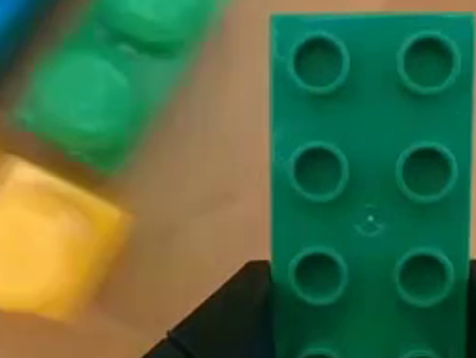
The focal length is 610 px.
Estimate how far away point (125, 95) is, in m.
0.151
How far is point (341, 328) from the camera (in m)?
0.094
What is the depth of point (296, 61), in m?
0.092
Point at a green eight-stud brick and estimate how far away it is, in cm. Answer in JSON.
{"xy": [373, 189], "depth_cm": 9.3}
